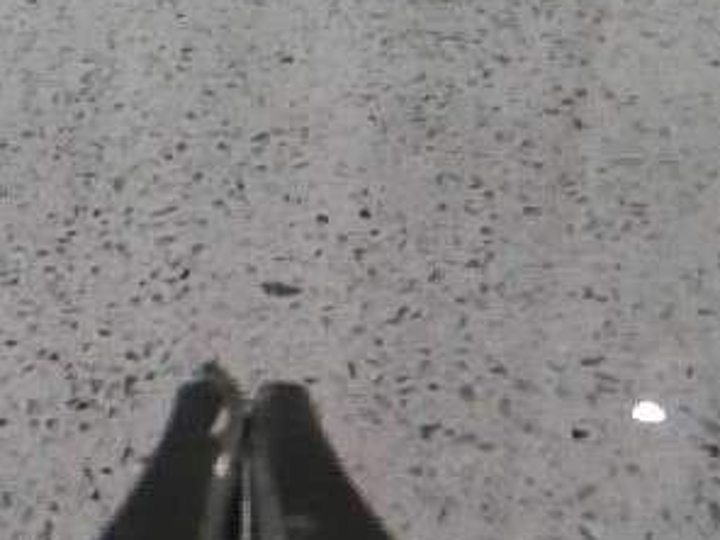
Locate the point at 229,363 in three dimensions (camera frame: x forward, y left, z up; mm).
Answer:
(179, 19, -14)

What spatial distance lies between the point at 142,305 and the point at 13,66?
0.074 meters

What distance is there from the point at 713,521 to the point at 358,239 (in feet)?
0.224

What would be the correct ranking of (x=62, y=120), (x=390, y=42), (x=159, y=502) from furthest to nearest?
(x=390, y=42) > (x=62, y=120) > (x=159, y=502)

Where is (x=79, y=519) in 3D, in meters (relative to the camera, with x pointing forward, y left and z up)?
(0.158, 0.037, -0.032)

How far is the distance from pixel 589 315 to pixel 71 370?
0.079 metres

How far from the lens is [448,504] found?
163mm

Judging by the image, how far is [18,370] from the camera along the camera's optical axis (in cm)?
17.5

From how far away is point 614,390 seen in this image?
0.179 meters

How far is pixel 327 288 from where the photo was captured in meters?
0.191

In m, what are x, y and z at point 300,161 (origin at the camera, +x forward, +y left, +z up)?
(0.214, 0.011, 0.019)

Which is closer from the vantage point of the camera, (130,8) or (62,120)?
(62,120)

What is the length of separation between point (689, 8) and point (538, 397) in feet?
0.385

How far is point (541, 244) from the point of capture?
201mm

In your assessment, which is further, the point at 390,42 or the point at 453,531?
the point at 390,42

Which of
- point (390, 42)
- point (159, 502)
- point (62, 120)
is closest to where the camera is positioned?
point (159, 502)

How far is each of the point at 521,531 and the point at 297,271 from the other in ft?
0.182

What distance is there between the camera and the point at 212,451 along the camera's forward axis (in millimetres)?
98

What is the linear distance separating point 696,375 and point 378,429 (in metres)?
0.048

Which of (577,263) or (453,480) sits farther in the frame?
(577,263)

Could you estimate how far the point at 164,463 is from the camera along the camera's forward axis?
0.096 m

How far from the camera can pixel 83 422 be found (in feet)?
0.555

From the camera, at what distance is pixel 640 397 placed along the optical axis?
0.584 ft
